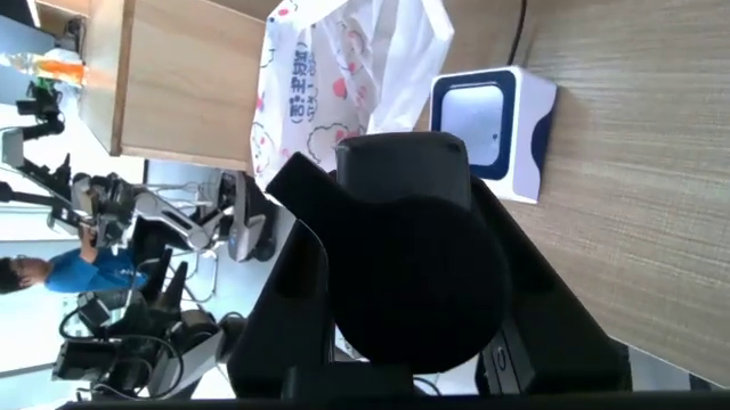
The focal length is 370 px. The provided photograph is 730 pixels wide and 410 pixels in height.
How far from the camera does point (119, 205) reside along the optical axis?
1754mm

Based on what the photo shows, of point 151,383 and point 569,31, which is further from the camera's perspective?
point 151,383

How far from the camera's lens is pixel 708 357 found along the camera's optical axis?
0.821ft

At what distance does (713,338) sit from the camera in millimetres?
249

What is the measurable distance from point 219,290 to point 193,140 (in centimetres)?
221.7

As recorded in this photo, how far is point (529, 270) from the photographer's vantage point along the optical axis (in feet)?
0.286

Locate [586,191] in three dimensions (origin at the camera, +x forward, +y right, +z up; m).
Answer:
(0.311, 0.186, 0.008)

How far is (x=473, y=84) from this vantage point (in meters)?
0.323

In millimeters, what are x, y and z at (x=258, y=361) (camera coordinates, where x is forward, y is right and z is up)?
(70, -20, -30)

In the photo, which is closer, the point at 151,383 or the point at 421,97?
the point at 421,97

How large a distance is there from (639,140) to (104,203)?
6.651 feet

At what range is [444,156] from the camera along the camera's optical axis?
0.092 metres

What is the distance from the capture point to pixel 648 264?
277 mm

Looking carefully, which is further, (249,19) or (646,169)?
(249,19)

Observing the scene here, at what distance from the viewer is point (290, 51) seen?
1.565 ft

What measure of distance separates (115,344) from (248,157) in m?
0.456

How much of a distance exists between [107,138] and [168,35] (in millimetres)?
229

